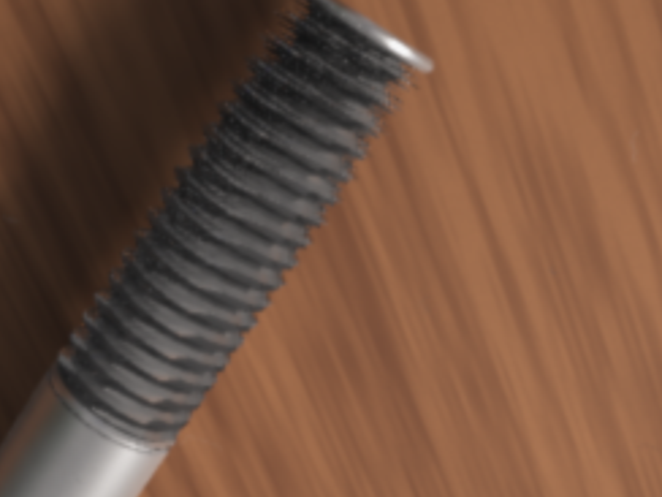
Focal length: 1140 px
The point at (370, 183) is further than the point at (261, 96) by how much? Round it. 0.03 m behind.
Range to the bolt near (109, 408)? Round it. Depth: 0.14 m.
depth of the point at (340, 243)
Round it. 0.16 m or so.
